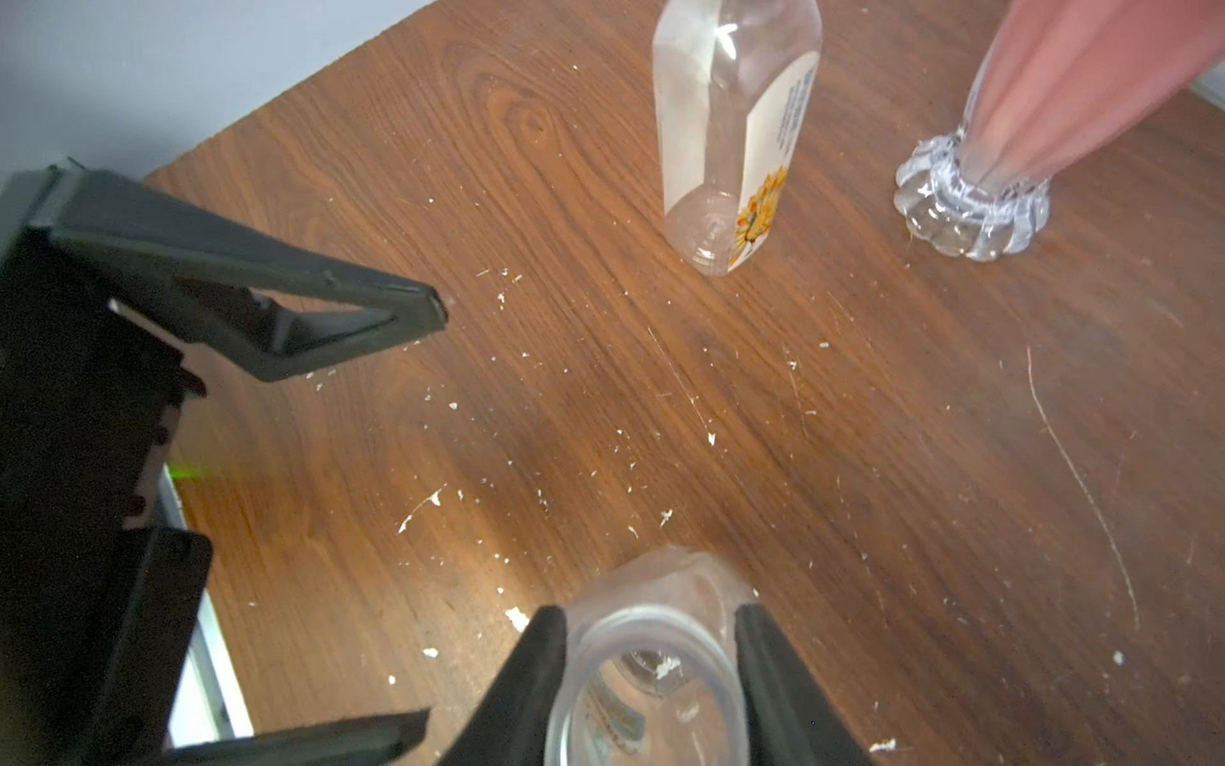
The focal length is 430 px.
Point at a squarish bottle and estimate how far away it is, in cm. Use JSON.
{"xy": [737, 52], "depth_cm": 16.7}
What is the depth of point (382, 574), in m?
0.244
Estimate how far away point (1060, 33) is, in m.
0.172
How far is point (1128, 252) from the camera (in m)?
0.284
